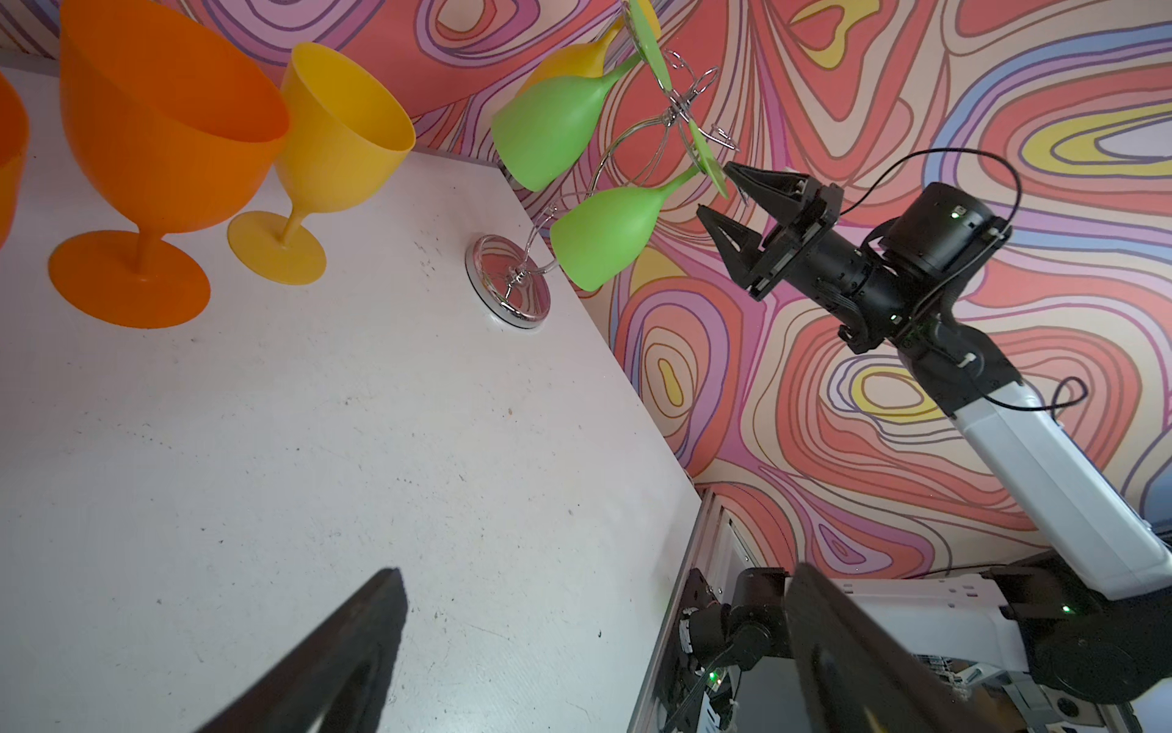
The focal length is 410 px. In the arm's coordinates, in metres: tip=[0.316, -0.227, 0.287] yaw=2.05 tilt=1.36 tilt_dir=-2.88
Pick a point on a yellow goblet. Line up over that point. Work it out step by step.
Yellow goblet: at (331, 131)
Where the gripper would land: (227, 730)
Error right in the picture: about -0.128 m, ignoring height (the point only appears right of the landing spot because of the viewpoint)
Error up in the picture: about 0.266 m
Picture right, in the arm's axes = (cos(yaw), sin(yaw)) = (cos(2.05), sin(2.05)) = (-0.461, 0.887)
Picture up, in the arm's axes = (-sin(yaw), cos(yaw)) = (-0.887, -0.461)
Move = error right * picture right + error up * picture up = -0.128 * (-0.461, 0.887) + 0.266 * (-0.887, -0.461) = (-0.177, -0.236) m
New position = tip + move = (0.316, -0.227) + (-0.177, -0.236) = (0.139, -0.463) m
Length of the move = sqrt((-0.177)^2 + (-0.236)^2) = 0.295 m
Lined up to begin with (within 0.02 m)? 0.295 >= 0.02, so no
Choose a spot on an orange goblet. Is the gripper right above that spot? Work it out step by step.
Orange goblet: at (160, 171)
Where the gripper would land: (227, 730)
Error right in the picture: about -0.163 m
Error up in the picture: about 0.178 m
Picture right, in the arm's axes = (cos(yaw), sin(yaw)) = (cos(2.05), sin(2.05)) = (-0.461, 0.887)
Picture up, in the arm's axes = (-sin(yaw), cos(yaw)) = (-0.887, -0.461)
Move = error right * picture right + error up * picture up = -0.163 * (-0.461, 0.887) + 0.178 * (-0.887, -0.461) = (-0.083, -0.227) m
New position = tip + move = (0.316, -0.227) + (-0.083, -0.227) = (0.233, -0.454) m
Length of the move = sqrt((-0.083)^2 + (-0.227)^2) = 0.242 m
Lined up (within 0.02 m)? 0.242 >= 0.02, so no
